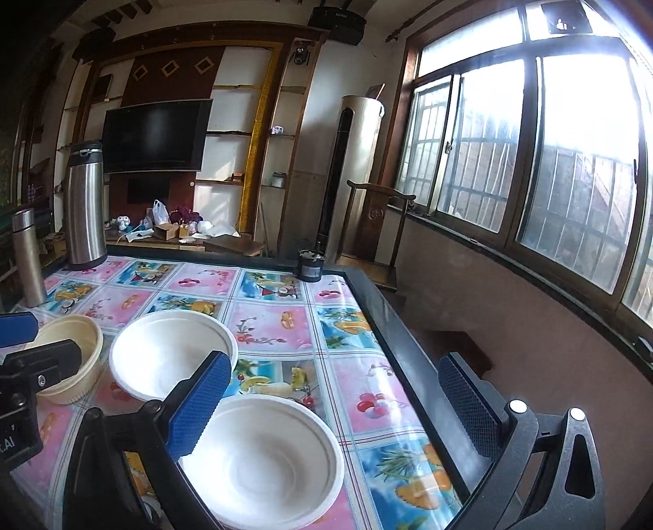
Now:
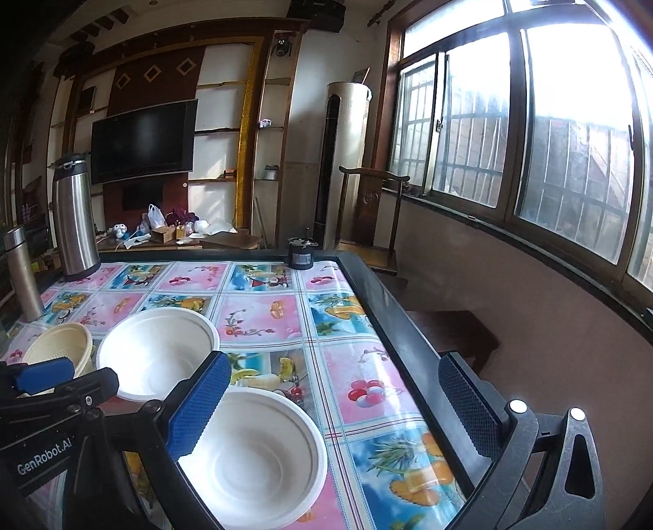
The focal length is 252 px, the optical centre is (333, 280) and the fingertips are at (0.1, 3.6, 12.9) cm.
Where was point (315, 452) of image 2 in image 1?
[332, 458]
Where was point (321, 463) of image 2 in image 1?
[339, 469]
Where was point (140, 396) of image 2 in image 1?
[150, 396]
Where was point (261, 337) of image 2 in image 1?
[273, 346]
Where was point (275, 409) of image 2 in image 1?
[292, 416]
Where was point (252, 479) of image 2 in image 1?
[266, 483]
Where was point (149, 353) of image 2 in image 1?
[161, 354]
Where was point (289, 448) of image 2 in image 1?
[305, 454]
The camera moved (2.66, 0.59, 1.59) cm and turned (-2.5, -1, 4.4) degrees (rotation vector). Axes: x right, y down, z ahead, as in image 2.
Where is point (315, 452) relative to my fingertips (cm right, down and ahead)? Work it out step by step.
In image 1: (332, 458)
Lens distortion: too large to triangulate
Depth ≈ 15.6 cm
Right of the camera ≈ -1.4 cm
Down from the camera ≈ 12.8 cm
Offset = (right, down, depth) - fingertips = (-1.4, 12.8, 15.6) - (0.1, 3.6, 12.9) = (-1.5, 9.2, 2.7) cm
Is that point where the fingertips would close? no
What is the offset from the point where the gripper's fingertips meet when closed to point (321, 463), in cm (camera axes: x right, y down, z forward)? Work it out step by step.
In image 1: (339, 469)
Lens distortion: too large to triangulate
Depth ≈ 14.5 cm
Right of the camera ≈ -0.9 cm
Down from the camera ≈ 13.1 cm
Offset = (right, down, depth) - fingertips = (-0.9, 13.1, 14.5) - (0.1, 3.6, 12.9) = (-1.0, 9.5, 1.6) cm
Is that point where the fingertips would close? no
